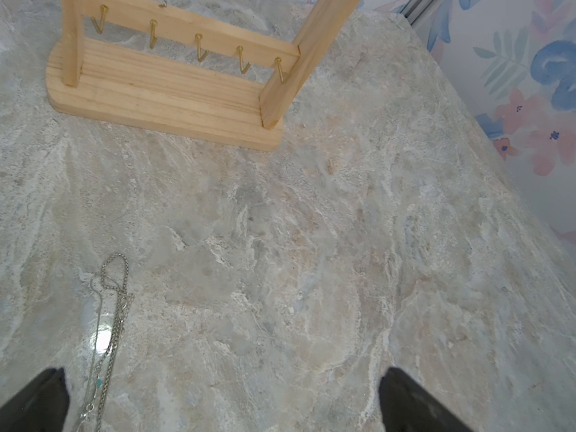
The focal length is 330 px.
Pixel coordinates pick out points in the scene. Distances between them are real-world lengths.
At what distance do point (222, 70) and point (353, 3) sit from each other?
18.0cm

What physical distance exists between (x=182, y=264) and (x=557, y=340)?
476mm

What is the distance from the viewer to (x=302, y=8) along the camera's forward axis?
53.6cm

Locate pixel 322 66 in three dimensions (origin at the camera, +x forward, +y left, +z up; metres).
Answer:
(0.494, -0.046, 0.206)

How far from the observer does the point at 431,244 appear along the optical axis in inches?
17.66

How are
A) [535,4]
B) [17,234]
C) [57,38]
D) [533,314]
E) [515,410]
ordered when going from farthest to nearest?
[535,4] → [533,314] → [515,410] → [57,38] → [17,234]

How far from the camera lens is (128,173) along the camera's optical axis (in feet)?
0.927

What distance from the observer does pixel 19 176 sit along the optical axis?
9.15 inches

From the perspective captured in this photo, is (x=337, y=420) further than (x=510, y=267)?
No

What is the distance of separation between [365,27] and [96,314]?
0.600 metres

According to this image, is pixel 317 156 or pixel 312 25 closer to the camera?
pixel 312 25

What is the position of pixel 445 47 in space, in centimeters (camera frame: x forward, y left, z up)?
(71.1, -30.3, 31.6)

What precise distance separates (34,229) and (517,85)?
748 millimetres

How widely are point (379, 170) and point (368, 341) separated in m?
0.208

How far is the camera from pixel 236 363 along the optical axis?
271 millimetres

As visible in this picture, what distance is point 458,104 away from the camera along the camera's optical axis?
637 mm

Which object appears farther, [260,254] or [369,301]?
[369,301]

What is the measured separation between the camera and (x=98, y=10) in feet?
0.771

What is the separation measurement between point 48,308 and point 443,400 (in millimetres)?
362

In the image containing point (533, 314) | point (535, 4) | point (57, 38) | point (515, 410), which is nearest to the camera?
point (57, 38)

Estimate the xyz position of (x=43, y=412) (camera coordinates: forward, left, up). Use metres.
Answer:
(0.075, 0.061, -0.046)

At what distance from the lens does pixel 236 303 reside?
0.290 meters

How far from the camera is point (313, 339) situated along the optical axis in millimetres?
315
